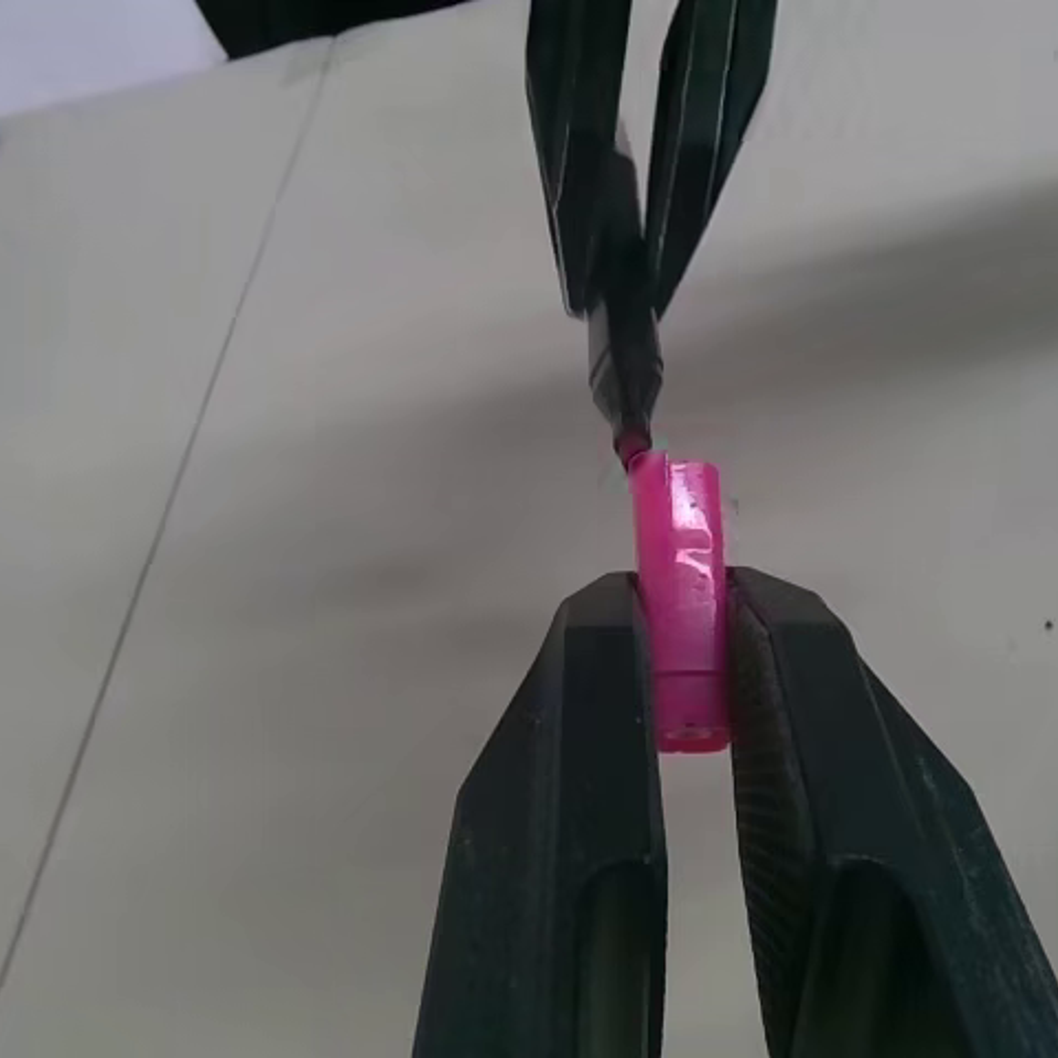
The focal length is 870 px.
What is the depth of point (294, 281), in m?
0.34
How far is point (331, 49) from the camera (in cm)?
50.7
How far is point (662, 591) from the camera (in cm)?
9.3
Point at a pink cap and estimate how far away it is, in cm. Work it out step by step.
Location: (673, 490)
Opposite edges: (671, 461), (700, 751)
Size in pixels = √((700 - 671)² + (751 - 461)²) = 291 px
True size ≈ 3.3 cm
Distance = focal length × true size / size in pixels = 870 × 3.3 / 291 = 9.9 cm
